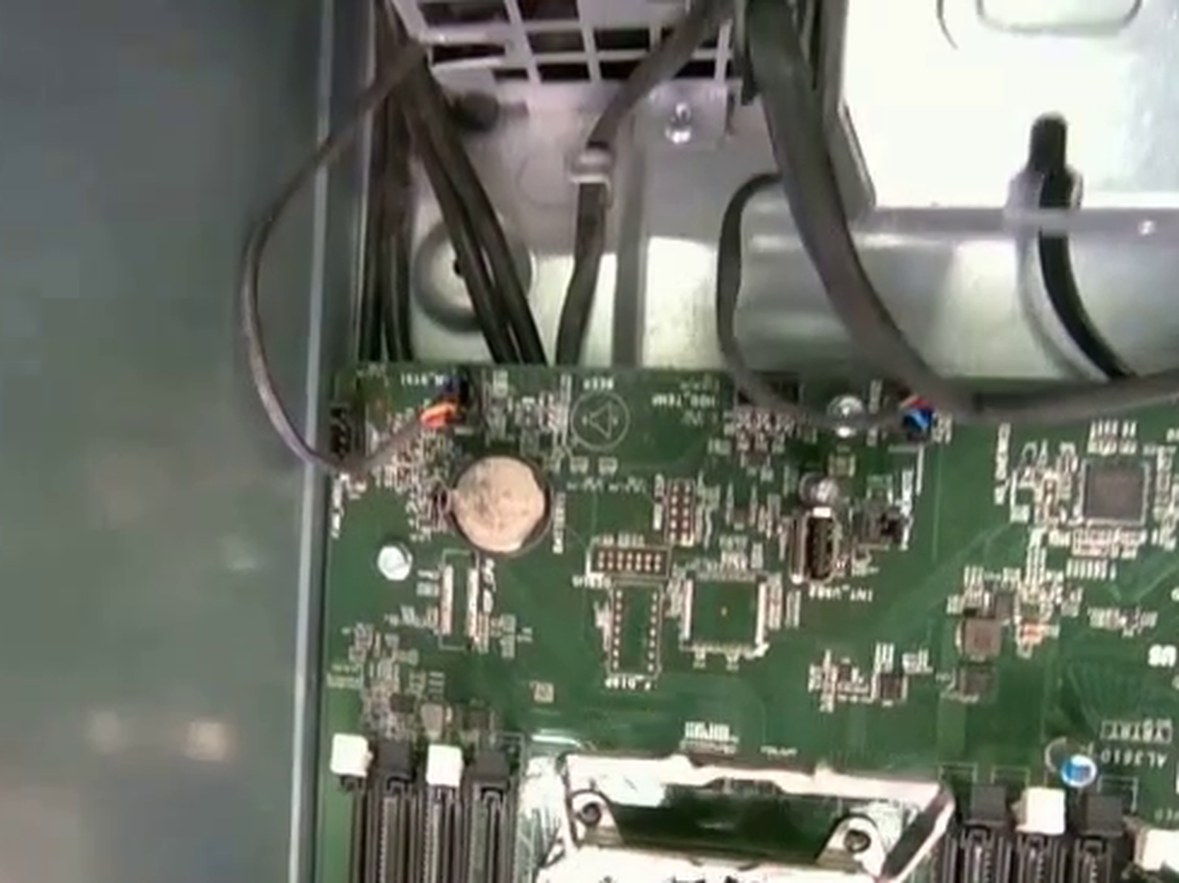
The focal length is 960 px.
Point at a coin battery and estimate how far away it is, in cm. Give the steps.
Location: (499, 501)
Edges: (464, 466), (535, 538)
Apparent size = √((535 - 464)² + (538 - 466)²) = 101 px
Real size ≈ 2.1 cm
Depth = focal length × real size / apparent size = 960 × 2.1 / 101 = 20.0 cm
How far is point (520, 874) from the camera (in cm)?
20.9
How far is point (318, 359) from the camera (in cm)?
20.6
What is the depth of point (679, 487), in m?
0.20
